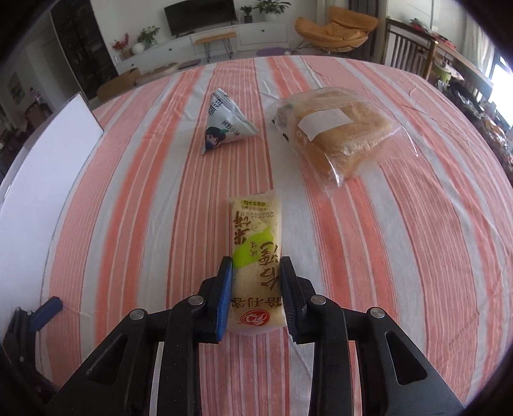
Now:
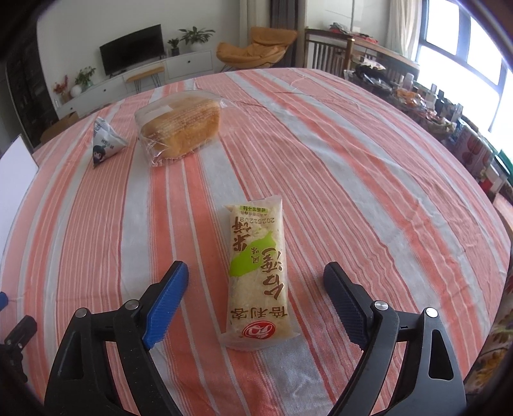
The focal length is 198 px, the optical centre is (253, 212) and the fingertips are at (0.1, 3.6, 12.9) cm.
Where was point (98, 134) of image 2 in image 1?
[218, 112]
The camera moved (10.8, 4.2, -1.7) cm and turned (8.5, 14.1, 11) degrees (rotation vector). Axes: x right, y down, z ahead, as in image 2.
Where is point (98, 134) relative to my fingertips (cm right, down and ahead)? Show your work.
In image 1: (218, 112)
Lens distortion: too large to triangulate
Depth ≈ 17.7 cm
Right of the camera ≈ -19.5 cm
Down from the camera ≈ -9.8 cm
Offset = (right, down, depth) − fingertips = (-19.5, -9.8, 17.7) − (0.1, 3.6, 12.9) = (-19.6, -13.4, 4.8) cm
Would the fingertips close on that exact spot? no
